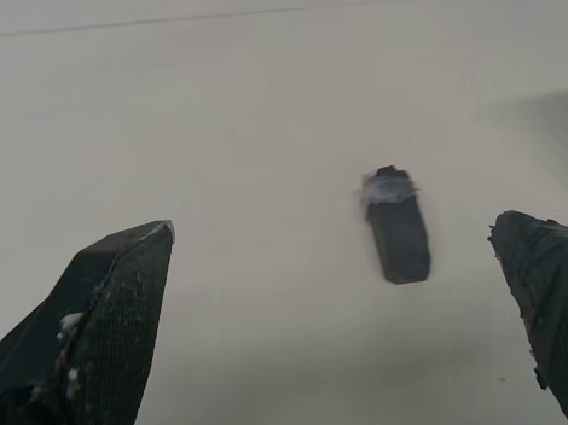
> Next: overall length of the small dark cap seen at x=398, y=225.
The span of the small dark cap seen at x=398, y=225 along its longest direction is 4.2 cm.
> How far does the small dark cap seen at x=398, y=225 lie from the point of view of this shot?
The camera is separated from the small dark cap seen at x=398, y=225 by 15.7 cm.
> Across, is the small dark cap seen at x=398, y=225 bigger than 4 cm? True or false?
false
